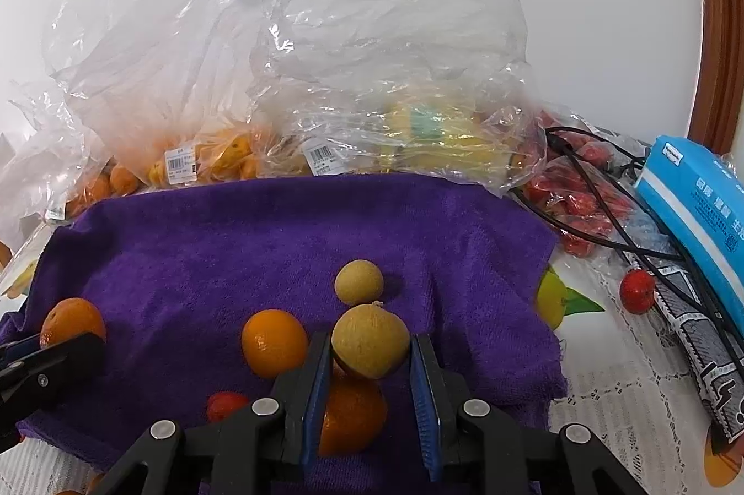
**To be at the purple towel seen at x=176, y=268, must the yellow fruit seen at x=369, y=338 go farther from the camera or closer to it?
a) farther
b) closer**
a

**In the picture, is the purple towel seen at x=176, y=268 further left or further right than the yellow fruit seen at x=369, y=338?
a) left
b) right**
a

**Is the measured width of the yellow fruit seen at x=369, y=338 below 6 cm?
a) No
b) Yes**
b

**to bring the small orange seen at x=274, y=336 to the purple towel seen at x=176, y=268, closer to camera or farther from camera?
a) farther
b) closer**
a

